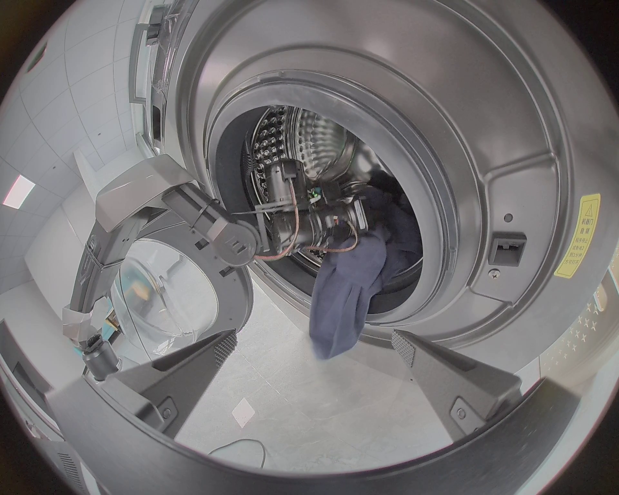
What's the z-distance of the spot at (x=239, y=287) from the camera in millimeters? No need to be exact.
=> 349 mm or so.
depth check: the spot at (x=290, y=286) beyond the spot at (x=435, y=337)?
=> Yes
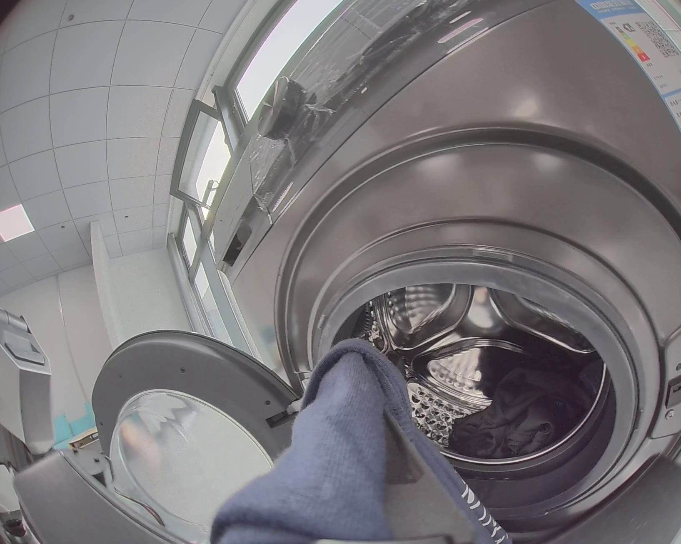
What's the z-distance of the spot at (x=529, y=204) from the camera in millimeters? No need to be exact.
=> 91 mm or so.
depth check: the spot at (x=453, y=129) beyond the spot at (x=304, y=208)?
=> No
